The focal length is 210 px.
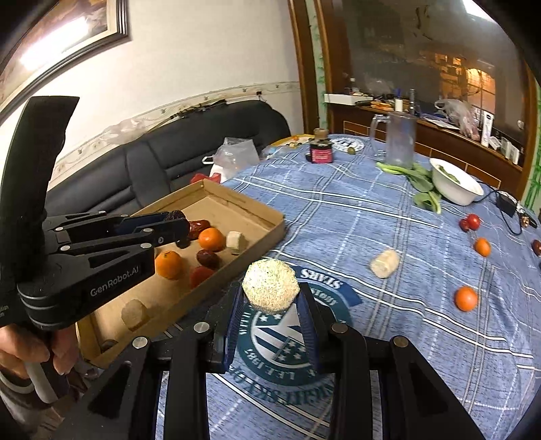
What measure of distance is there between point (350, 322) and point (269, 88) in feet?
5.420

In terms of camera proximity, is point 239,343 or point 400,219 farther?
point 400,219

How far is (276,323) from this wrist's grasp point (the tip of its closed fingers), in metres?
0.089

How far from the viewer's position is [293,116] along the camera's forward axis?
59.71 inches

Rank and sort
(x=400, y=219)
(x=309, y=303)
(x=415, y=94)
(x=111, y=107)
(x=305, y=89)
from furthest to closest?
(x=305, y=89) > (x=111, y=107) > (x=415, y=94) > (x=400, y=219) > (x=309, y=303)

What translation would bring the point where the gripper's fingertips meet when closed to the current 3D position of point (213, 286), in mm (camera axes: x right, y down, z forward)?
(-60, 22, 88)

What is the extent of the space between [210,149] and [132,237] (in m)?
1.092

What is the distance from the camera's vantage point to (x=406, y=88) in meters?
0.748

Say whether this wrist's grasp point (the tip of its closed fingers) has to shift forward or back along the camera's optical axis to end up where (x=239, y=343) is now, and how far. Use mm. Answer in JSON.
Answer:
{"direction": "forward", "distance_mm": 55}

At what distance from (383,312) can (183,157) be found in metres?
1.116

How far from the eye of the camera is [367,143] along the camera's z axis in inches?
22.66

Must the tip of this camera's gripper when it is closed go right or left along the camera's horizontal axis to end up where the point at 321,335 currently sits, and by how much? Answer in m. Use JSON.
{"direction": "right", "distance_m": 0.020}

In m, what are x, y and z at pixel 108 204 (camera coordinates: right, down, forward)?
(-0.825, -0.153, 0.841)

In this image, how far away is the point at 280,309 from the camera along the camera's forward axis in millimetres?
108

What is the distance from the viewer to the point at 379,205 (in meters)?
0.304

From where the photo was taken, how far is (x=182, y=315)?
200mm

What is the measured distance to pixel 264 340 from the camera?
0.184 meters

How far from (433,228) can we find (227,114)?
1.213 meters

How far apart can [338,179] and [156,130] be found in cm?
106.9

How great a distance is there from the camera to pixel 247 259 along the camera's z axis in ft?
0.807

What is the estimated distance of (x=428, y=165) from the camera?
0.431 meters

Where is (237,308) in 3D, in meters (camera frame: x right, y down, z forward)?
(-0.014, 0.036, 0.095)

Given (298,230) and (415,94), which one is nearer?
(298,230)

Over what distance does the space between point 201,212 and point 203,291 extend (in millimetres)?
186

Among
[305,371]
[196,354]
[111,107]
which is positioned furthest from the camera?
[111,107]

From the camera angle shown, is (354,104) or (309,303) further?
(354,104)

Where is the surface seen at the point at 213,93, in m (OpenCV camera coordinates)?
(-0.361, -0.933, 1.127)
